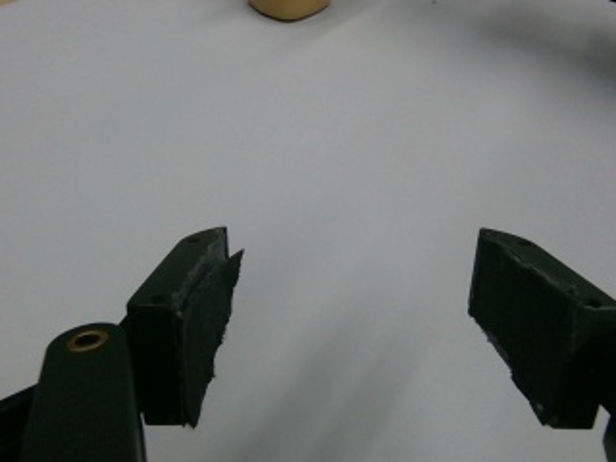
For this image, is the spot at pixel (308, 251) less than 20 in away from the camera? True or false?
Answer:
True.
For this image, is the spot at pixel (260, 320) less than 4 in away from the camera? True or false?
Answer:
False.
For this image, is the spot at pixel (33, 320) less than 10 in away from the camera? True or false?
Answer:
True.
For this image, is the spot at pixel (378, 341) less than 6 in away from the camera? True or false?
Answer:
False.
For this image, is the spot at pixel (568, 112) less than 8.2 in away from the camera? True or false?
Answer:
False.
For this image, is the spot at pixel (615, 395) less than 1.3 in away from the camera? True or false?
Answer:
False.
